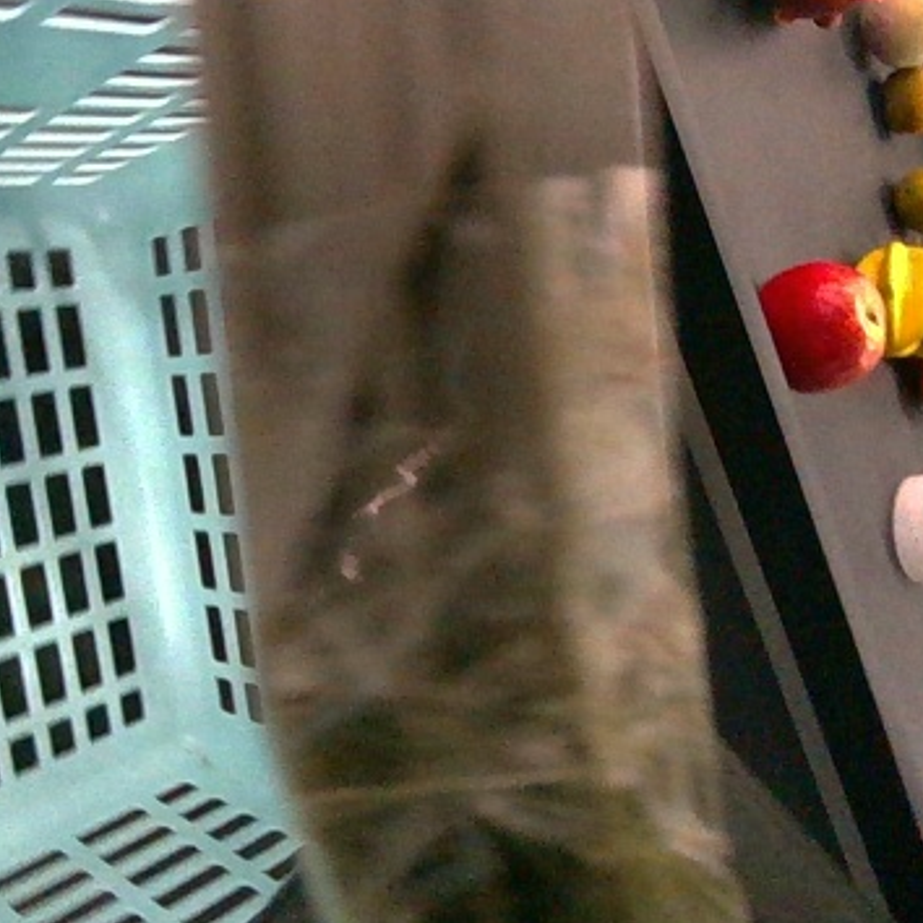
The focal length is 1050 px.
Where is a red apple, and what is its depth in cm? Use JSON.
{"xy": [825, 311], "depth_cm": 74.3}
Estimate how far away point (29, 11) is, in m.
0.213
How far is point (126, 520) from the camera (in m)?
0.375
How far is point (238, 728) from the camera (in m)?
0.372
